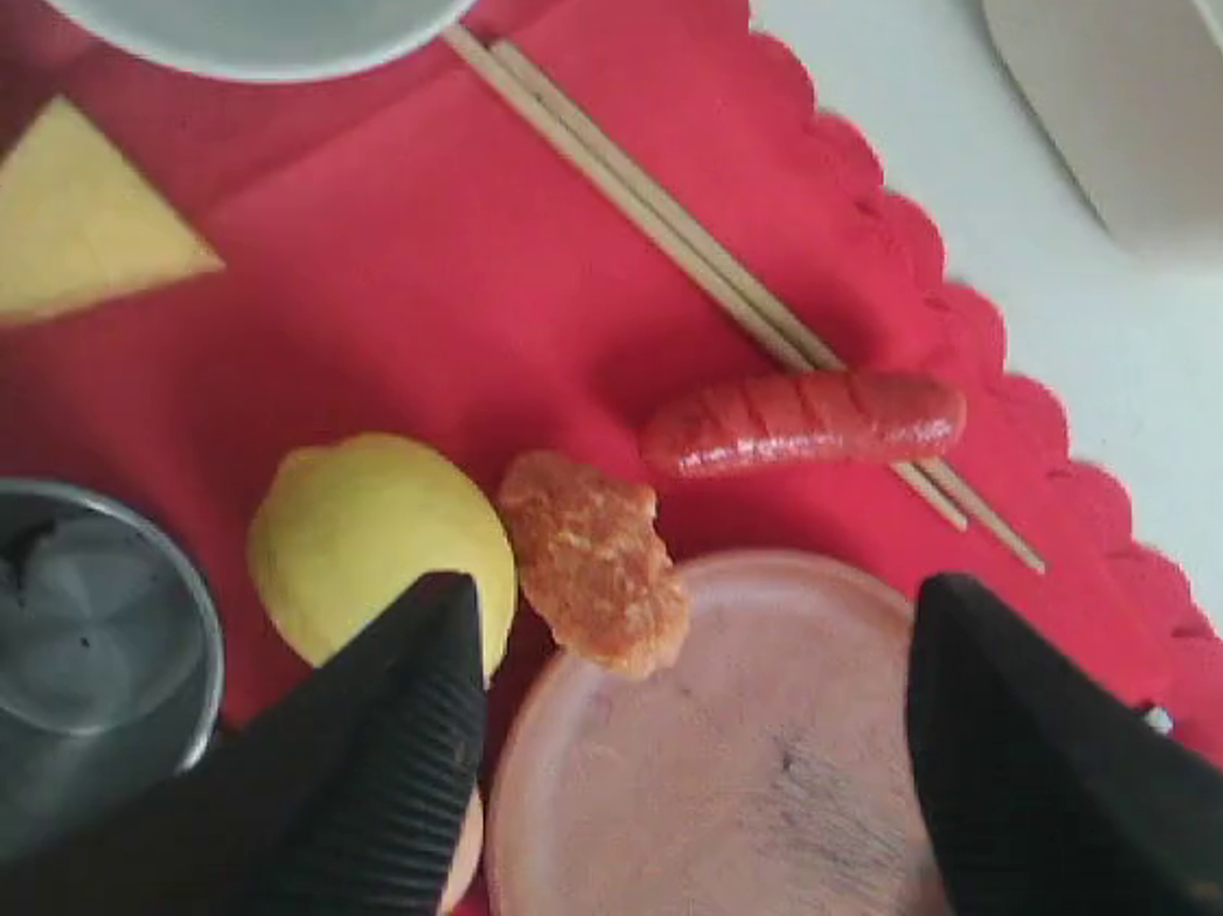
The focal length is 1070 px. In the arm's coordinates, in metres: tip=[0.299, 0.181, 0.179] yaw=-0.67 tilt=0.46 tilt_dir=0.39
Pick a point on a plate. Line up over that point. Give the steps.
Plate: pixel (740, 764)
Spot straight below the gripper: (534, 501)
Offset right in the image ≈ 0.064 m
Offset up in the image ≈ -0.077 m
Image right, in the arm's axes = (cos(yaw), sin(yaw)) = (cos(-0.67), sin(-0.67)) = (0.784, -0.621)
Image up, in the arm's axes = (-sin(yaw), cos(yaw)) = (0.621, 0.784)
Move = offset right · image right + offset up · image up = 0.064 · (0.784, -0.621) + (-0.077) · (0.621, 0.784) = (0.002, -0.100) m
Target = tip + move = (0.299, 0.181) + (0.002, -0.100) = (0.301, 0.081) m
Distance to move = √(0.002² + (-0.100)²) = 0.100 m
Already lined up (within 0.02 m)? 0.100 ≥ 0.02, so no
